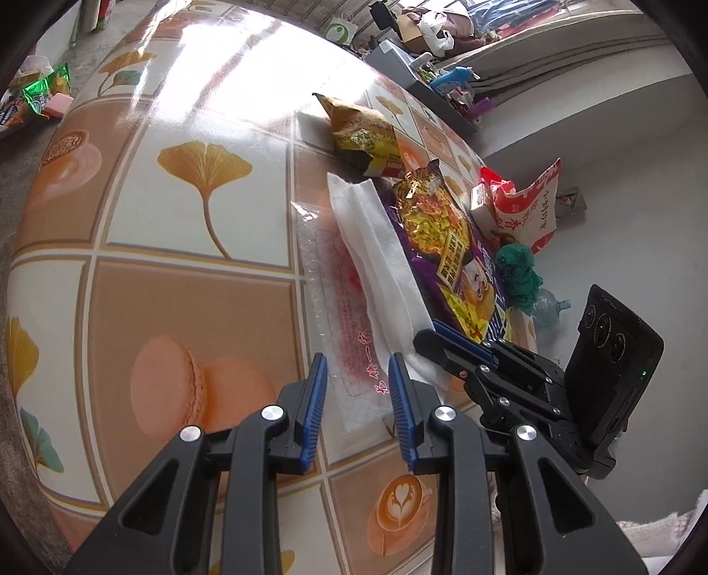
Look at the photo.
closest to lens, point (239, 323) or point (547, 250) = point (239, 323)
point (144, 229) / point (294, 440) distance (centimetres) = 10.5
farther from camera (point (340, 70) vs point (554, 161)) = point (554, 161)
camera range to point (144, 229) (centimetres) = 9.0
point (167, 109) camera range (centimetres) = 10.4
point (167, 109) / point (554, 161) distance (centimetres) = 183.9
